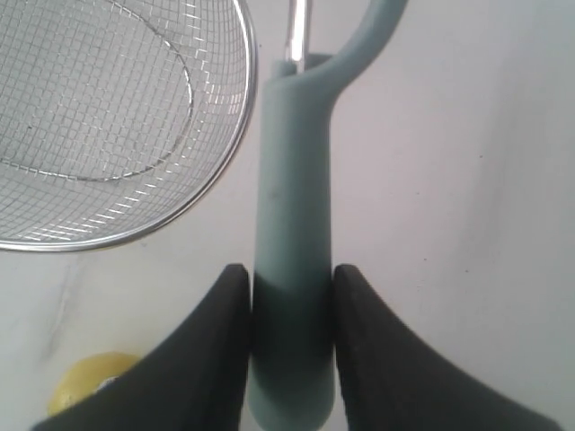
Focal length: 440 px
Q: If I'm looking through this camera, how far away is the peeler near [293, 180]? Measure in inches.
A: ~4.4 inches.
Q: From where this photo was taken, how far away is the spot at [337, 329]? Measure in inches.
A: ~4.2 inches.
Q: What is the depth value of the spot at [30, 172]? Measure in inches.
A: ~11.5 inches.
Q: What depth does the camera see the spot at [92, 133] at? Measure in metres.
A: ~0.298 metres.
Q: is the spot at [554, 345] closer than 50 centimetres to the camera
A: Yep.
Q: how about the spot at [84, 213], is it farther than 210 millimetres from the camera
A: Yep.
